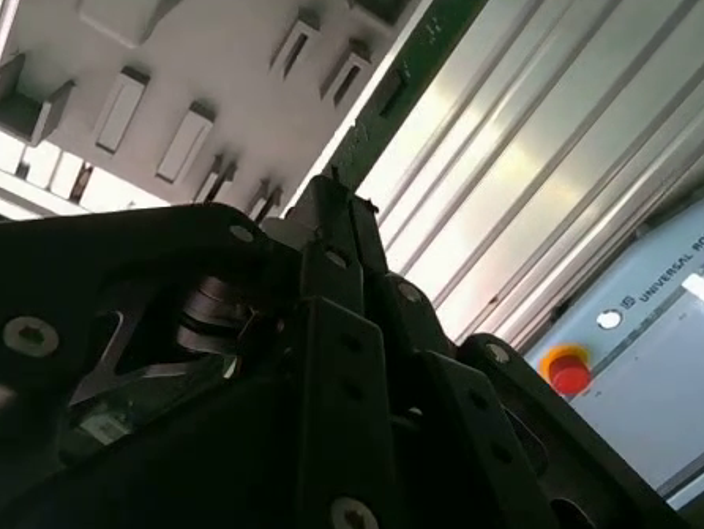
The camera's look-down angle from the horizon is 56 degrees.
